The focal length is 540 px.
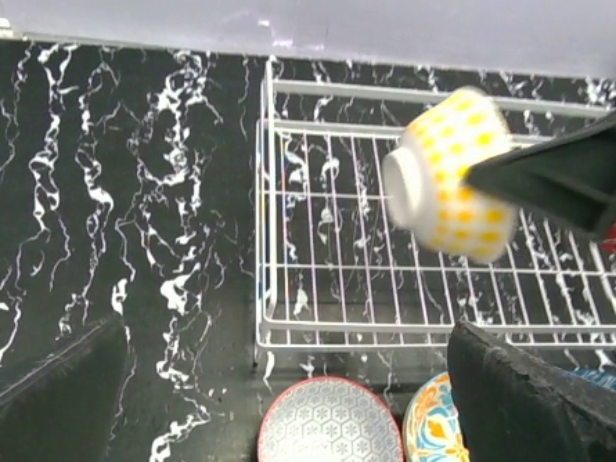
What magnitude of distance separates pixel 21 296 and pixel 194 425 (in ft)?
0.670

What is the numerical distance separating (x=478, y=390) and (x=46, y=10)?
726 mm

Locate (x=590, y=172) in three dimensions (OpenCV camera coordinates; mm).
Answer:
(156, -32, 304)

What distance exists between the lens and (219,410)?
1.559 ft

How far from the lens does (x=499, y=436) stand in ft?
0.358

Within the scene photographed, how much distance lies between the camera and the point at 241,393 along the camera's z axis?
48.6cm

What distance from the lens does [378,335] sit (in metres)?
0.542

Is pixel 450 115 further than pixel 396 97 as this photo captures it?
No

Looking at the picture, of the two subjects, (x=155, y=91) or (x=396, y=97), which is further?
(x=155, y=91)

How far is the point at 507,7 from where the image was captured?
718 millimetres

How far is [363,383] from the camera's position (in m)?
0.511

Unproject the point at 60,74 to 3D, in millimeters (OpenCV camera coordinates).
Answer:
(-297, -188, 647)

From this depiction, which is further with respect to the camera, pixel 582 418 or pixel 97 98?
pixel 97 98

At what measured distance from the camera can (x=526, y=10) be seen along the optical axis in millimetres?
723

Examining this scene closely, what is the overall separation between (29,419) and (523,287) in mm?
587

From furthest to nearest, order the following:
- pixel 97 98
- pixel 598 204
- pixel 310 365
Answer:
pixel 97 98, pixel 310 365, pixel 598 204

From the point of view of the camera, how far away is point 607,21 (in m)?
0.748

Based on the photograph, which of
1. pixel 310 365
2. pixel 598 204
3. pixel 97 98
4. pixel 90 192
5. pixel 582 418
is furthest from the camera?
pixel 97 98

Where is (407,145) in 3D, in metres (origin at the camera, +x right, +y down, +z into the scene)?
(0.066, -0.056, 0.363)

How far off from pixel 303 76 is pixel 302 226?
233mm

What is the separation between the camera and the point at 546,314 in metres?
0.588

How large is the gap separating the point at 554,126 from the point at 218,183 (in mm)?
466

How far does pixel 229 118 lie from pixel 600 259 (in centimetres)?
47.0
